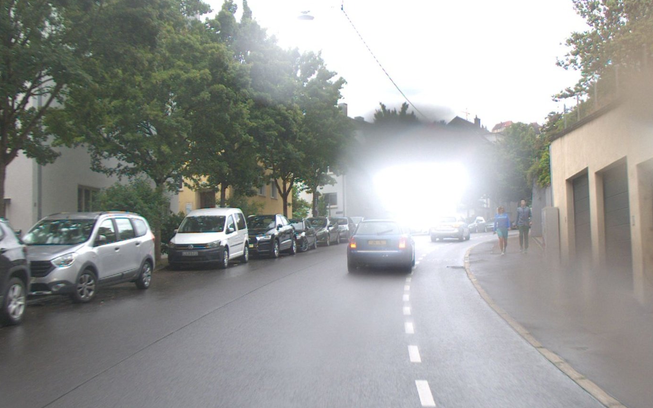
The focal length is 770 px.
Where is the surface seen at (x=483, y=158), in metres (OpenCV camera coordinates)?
(16.10, -4.49, 78.53)

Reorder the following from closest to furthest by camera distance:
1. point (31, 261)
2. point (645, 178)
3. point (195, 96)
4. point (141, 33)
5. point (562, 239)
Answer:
point (31, 261) < point (645, 178) < point (141, 33) < point (562, 239) < point (195, 96)

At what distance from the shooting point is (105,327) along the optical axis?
10647 millimetres

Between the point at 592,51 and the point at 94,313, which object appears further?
the point at 592,51

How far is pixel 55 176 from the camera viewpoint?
26171 mm

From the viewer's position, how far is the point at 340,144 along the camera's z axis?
4092cm

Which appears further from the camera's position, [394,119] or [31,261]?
[394,119]

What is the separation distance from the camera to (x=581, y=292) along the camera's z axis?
1400 cm

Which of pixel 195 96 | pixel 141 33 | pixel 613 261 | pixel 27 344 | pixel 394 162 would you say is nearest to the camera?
pixel 27 344

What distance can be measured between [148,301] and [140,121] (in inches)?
441

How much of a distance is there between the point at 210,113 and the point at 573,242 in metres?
12.8

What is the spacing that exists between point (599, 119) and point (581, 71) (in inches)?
1092

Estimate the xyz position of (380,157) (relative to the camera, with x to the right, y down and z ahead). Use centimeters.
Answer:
(450, -369, 6345)

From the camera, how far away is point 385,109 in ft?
218

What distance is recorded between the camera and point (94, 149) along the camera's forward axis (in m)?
24.5

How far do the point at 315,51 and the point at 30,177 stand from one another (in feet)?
68.8

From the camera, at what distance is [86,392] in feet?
21.8

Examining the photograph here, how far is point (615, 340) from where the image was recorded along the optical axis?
931 centimetres

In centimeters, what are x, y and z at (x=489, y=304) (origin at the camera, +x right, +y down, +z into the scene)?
(287, 169, 1343)

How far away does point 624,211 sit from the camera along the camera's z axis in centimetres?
1440

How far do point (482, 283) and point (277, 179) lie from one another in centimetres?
2616

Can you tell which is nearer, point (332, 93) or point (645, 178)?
point (645, 178)

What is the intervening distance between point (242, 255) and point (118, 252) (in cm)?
1040
